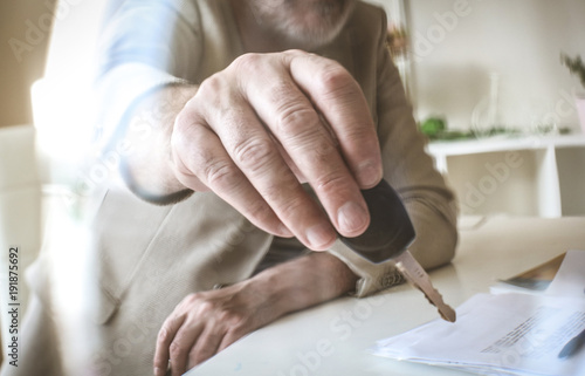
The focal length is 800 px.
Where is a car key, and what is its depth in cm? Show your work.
Position in the image: (394, 243)
Edges: (363, 190), (451, 321)
Size in pixels = √((451 − 363)² + (321 − 190)²) = 158 px
True size ≈ 7.2 cm
Depth = focal length × true size / size in pixels = 800 × 7.2 / 158 = 36.5 cm
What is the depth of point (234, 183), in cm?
35.2
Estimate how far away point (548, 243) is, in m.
0.36
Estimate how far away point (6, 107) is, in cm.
40.6
